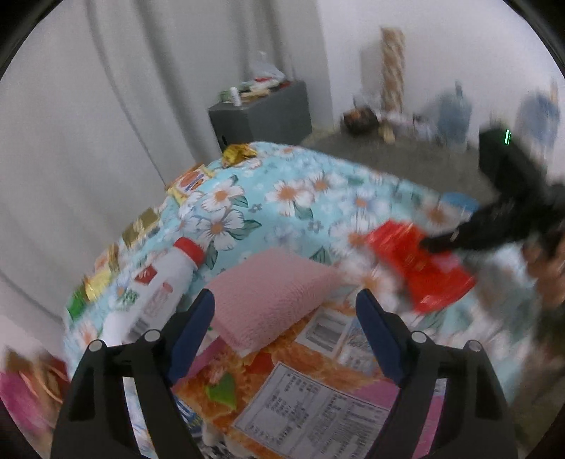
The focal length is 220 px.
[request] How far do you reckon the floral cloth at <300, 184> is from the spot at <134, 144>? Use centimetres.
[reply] 88cm.
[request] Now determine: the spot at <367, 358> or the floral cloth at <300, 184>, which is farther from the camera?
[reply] The floral cloth at <300, 184>.
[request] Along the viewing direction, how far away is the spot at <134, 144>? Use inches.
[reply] 29in.
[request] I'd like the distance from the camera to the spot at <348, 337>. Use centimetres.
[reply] 15cm.
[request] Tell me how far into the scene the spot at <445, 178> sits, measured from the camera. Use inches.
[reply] 37in.
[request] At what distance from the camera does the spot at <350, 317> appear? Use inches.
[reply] 7in.
